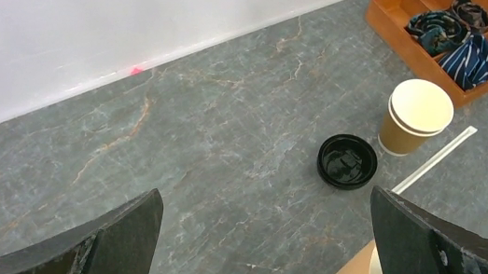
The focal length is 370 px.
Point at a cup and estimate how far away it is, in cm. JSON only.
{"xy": [420, 109], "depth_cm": 51.5}
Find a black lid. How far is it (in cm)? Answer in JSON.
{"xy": [348, 162], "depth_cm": 57.1}
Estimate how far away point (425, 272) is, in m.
0.098
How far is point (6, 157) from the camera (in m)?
0.550
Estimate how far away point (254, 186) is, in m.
0.557
